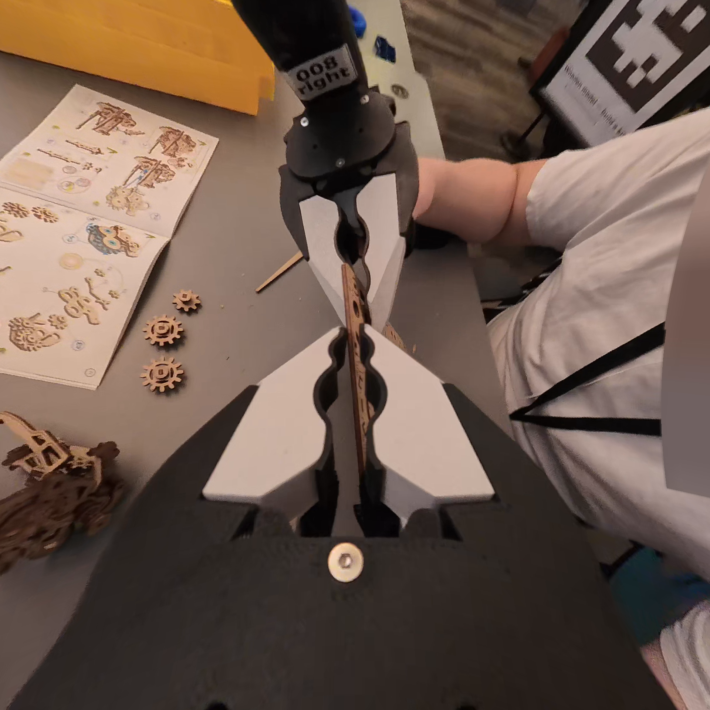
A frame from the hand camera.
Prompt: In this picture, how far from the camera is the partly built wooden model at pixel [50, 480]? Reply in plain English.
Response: Seen from the camera, the partly built wooden model at pixel [50, 480] lies at a depth of 0.156 m.

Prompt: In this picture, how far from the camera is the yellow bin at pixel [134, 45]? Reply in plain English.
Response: Seen from the camera, the yellow bin at pixel [134, 45] lies at a depth of 0.301 m.

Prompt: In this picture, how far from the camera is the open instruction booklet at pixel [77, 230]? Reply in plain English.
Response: Seen from the camera, the open instruction booklet at pixel [77, 230] lies at a depth of 0.251 m.

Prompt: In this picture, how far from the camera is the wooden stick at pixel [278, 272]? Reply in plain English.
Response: Seen from the camera, the wooden stick at pixel [278, 272] lies at a depth of 0.310 m.

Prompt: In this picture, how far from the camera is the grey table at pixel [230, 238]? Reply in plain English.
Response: Seen from the camera, the grey table at pixel [230, 238] lies at a depth of 0.308 m.

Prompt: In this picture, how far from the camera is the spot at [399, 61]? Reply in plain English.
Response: Seen from the camera, the spot at [399, 61] lies at a depth of 0.596 m.

